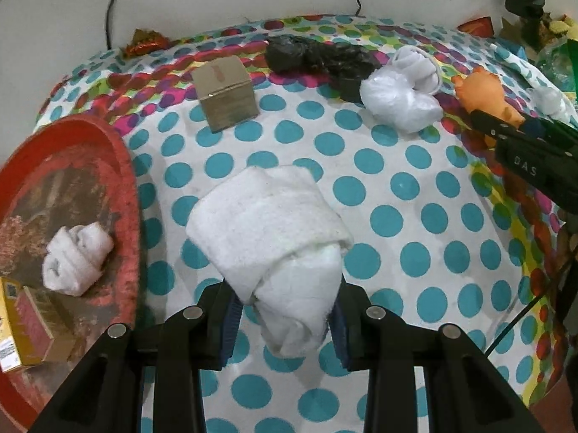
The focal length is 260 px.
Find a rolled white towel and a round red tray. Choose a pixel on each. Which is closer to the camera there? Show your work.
Rolled white towel: pixel (273, 244), depth ≈ 8.8 cm
Round red tray: pixel (117, 148), depth ≈ 16.6 cm
Compare the depths: 8.8 < 16.6
Closer to the camera: rolled white towel
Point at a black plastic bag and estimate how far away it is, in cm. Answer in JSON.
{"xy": [320, 57], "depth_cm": 20.2}
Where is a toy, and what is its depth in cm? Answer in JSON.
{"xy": [486, 97], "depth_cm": 17.5}
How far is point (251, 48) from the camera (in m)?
0.278
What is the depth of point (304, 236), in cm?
9.0
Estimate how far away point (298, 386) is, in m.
0.126
